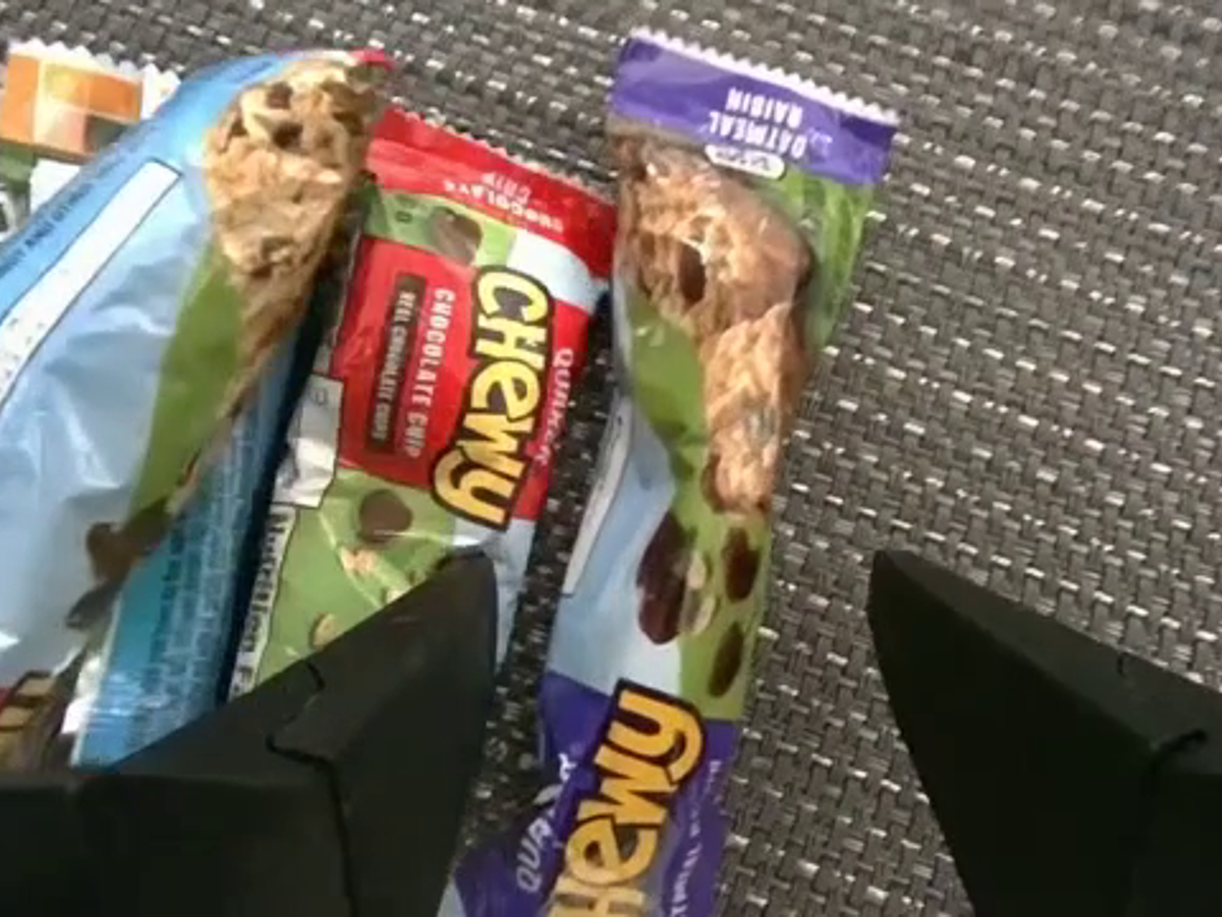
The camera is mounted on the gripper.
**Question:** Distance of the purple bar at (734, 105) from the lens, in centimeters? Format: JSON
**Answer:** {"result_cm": 11.8}

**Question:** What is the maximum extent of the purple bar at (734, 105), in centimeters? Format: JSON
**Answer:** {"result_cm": 4.2}

